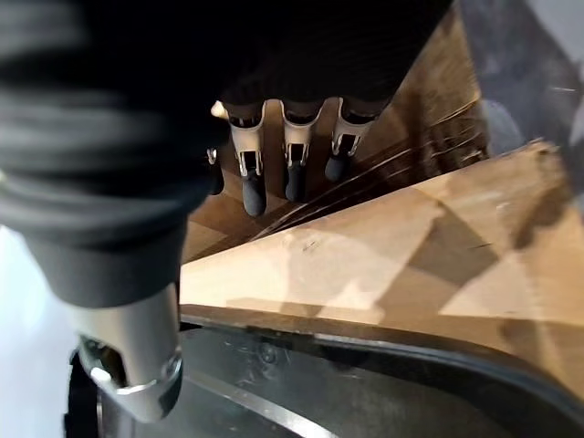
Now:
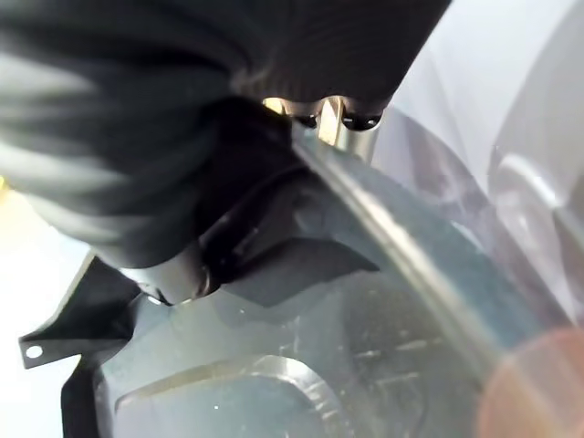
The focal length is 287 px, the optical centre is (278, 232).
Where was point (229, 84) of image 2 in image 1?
on the gripper
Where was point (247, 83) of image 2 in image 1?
on the gripper
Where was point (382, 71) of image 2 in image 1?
on the gripper
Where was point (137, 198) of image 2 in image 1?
on the gripper
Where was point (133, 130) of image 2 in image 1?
on the gripper
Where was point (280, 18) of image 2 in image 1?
on the gripper
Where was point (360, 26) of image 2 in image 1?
on the gripper
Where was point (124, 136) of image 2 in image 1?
on the gripper
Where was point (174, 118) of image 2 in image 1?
on the gripper
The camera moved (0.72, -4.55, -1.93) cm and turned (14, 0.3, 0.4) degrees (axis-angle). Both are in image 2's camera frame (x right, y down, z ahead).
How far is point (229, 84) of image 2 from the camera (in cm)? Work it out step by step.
Same point in image 1: it moves with the camera, so can't triangulate
Depth ≈ 7.2 cm
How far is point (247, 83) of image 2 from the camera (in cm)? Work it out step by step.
Same point in image 1: it moves with the camera, so can't triangulate
Depth ≈ 8.3 cm
